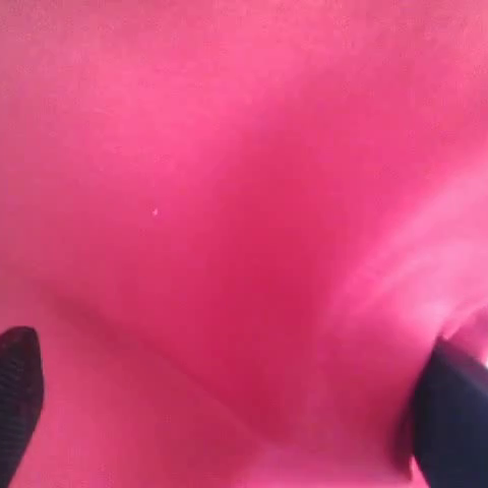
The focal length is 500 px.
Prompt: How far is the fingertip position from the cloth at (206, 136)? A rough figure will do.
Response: 5 cm.

